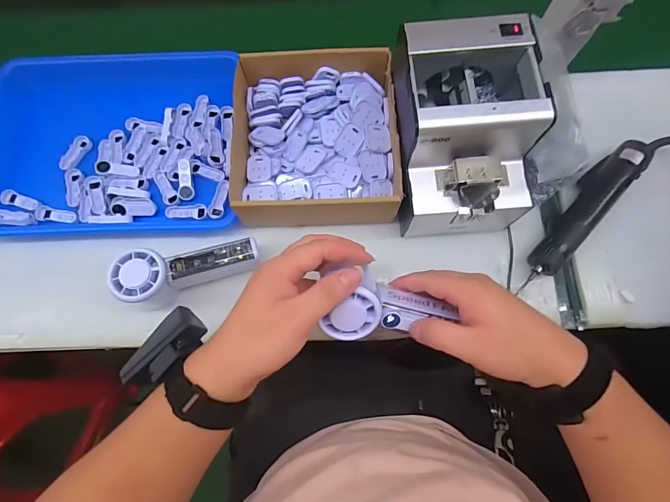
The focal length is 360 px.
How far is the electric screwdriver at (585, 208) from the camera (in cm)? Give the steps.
Edge pixels: (644, 142), (515, 294)
Real size parallel to the image plane ≈ 23.2 cm
Size in the image = √((644 − 515)² + (294 − 142)²) = 199 px
Depth = focal length × real size / size in the image = 360 × 23.2 / 199 = 42.0 cm
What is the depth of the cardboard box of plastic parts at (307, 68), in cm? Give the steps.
Edge pixels: (313, 50), (313, 226)
Real size parallel to the image plane ≈ 21.4 cm
Size in the image = 226 − 50 = 176 px
Depth = focal length × real size / size in the image = 360 × 21.4 / 176 = 43.8 cm
